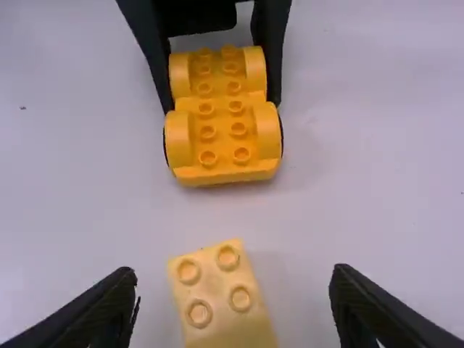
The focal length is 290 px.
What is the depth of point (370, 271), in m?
0.130
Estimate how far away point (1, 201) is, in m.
0.155
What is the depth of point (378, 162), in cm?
16.1
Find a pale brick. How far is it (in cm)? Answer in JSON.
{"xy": [221, 304], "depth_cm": 10.5}
